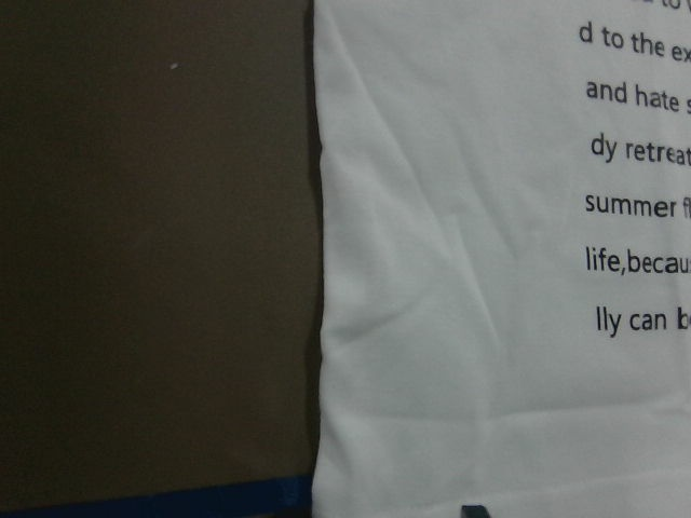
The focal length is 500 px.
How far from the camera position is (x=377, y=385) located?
0.160 metres

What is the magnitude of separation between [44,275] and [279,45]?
3.80 inches

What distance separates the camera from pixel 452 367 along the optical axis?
0.168m

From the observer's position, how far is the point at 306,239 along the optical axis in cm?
15.8

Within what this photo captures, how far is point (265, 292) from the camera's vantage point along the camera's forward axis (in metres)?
0.152

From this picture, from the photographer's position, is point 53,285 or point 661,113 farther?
point 661,113

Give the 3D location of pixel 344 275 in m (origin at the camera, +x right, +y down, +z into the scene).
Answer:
(0.000, 0.004, 0.159)

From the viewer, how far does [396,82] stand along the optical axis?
0.555ft

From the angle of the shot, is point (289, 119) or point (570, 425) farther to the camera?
point (570, 425)

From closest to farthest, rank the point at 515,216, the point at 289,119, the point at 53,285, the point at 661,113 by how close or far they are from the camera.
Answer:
the point at 53,285
the point at 289,119
the point at 515,216
the point at 661,113

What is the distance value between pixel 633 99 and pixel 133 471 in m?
0.222

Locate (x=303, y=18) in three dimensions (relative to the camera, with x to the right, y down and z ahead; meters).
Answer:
(-0.014, -0.078, 0.162)

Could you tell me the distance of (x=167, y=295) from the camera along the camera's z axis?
5.66 inches

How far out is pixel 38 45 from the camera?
0.450ft

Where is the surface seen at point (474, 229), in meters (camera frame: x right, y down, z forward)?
(0.045, -0.011, 0.175)

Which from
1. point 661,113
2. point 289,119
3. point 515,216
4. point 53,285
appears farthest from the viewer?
point 661,113

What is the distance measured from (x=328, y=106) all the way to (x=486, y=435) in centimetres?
12.2

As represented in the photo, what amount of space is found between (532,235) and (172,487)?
14.3 cm

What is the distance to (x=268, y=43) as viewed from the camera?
6.21 inches

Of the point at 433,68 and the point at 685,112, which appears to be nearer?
the point at 433,68

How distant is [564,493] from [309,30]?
18.2cm

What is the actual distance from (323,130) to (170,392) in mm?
92

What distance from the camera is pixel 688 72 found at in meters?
0.212
